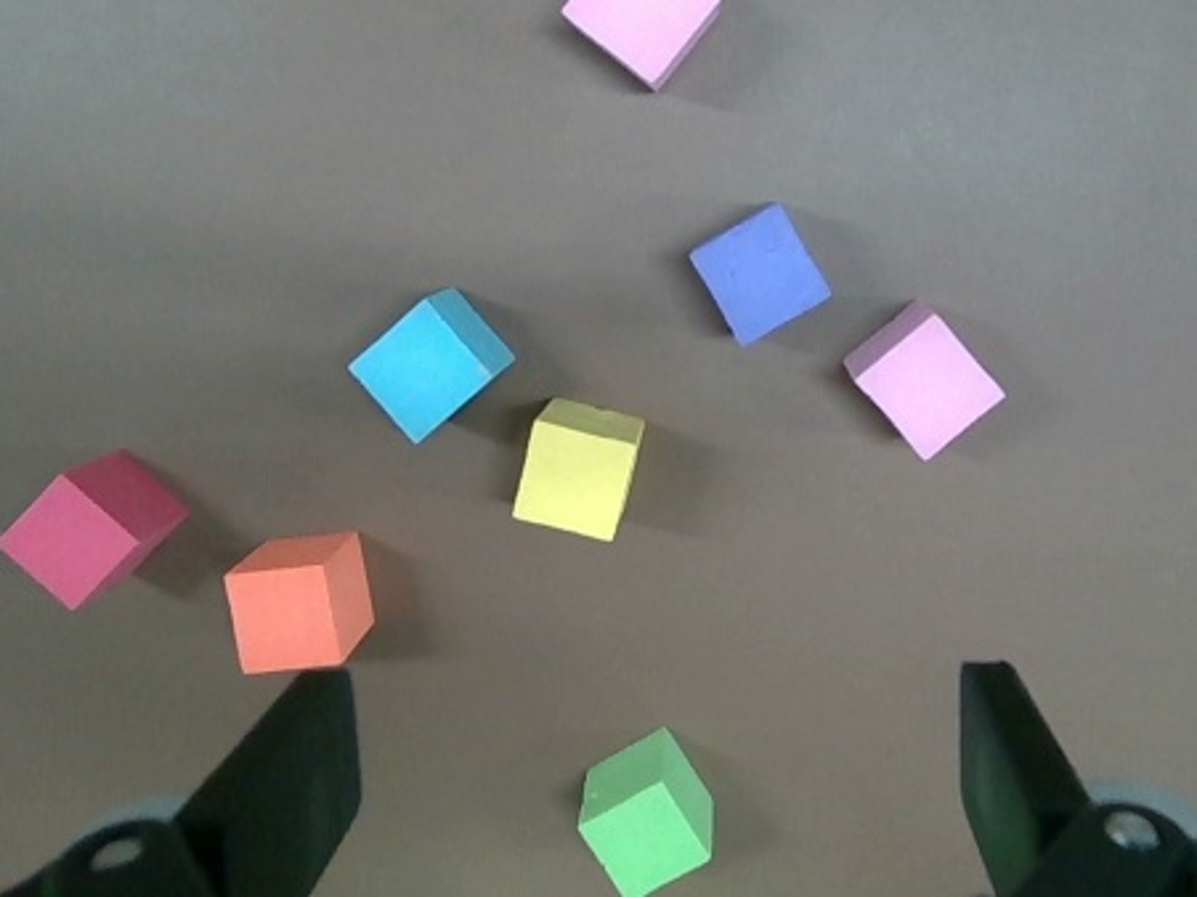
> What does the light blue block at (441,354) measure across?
2.9 inches
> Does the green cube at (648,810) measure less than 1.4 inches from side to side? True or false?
False
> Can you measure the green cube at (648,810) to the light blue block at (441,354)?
11.8 inches
